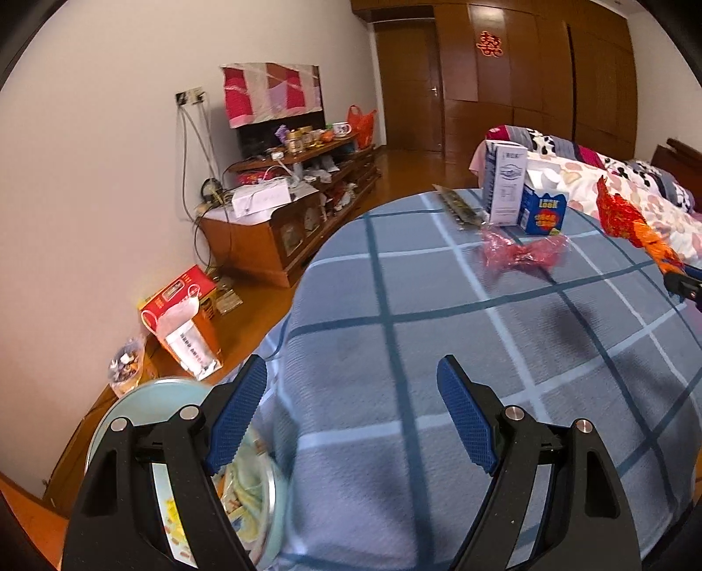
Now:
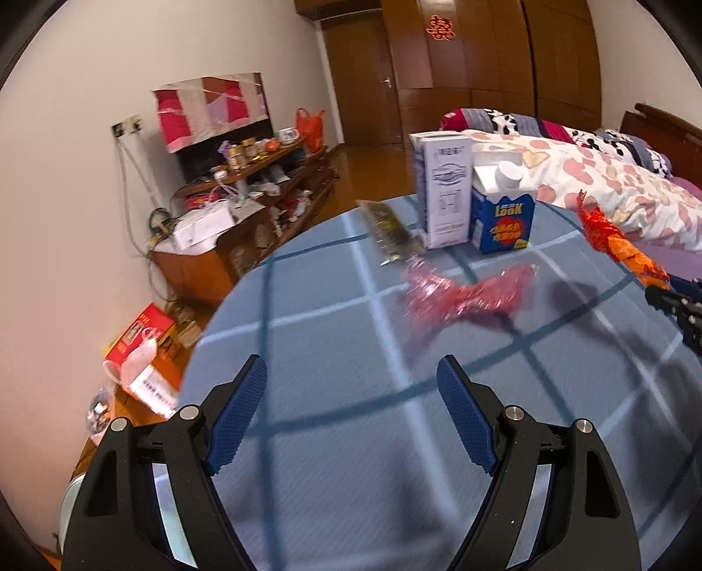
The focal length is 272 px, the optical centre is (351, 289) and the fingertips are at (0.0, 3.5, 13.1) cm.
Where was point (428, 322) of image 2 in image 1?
[496, 265]
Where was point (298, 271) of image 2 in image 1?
[391, 226]
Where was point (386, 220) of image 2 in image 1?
[458, 201]
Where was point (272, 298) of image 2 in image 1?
[375, 240]
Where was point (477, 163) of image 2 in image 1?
[529, 167]
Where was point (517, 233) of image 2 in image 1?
[553, 222]
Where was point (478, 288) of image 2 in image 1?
[529, 247]
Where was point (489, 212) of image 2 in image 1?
[535, 203]
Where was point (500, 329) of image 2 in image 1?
[542, 277]
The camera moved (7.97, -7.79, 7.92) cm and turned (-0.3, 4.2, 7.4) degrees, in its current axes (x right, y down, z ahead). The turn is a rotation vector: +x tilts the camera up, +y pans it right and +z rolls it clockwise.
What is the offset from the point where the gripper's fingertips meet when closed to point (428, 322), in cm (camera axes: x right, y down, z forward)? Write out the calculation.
Match in image 1: (496, 265)
Lens distortion: too large to triangulate
Depth by eye ≈ 22.8 cm
Right of the camera ≈ 6.7 cm
Down from the camera ≈ 2.9 cm
Offset = (right, down, depth) - fingertips = (6.7, 2.9, 22.8) - (0.0, 3.5, 13.1) = (6.7, -0.6, 9.7) cm
Would the fingertips close on that exact spot? no
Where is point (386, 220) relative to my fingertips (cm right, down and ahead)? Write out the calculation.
Match in image 1: (458, 201)
Lens distortion: too large to triangulate
Depth by eye ≈ 33.8 cm
Right of the camera = (x - centre x) * depth / focal length = (386 - 351) * 33.8 / 272 = 4.3 cm
Down from the camera = (y - centre y) * depth / focal length = (220 - 289) * 33.8 / 272 = -8.6 cm
Offset = (right, down, depth) - fingertips = (4.3, -8.6, 33.8) - (0.0, 3.5, 13.1) = (4.3, -12.1, 20.7) cm
Would the fingertips close on that exact spot? no
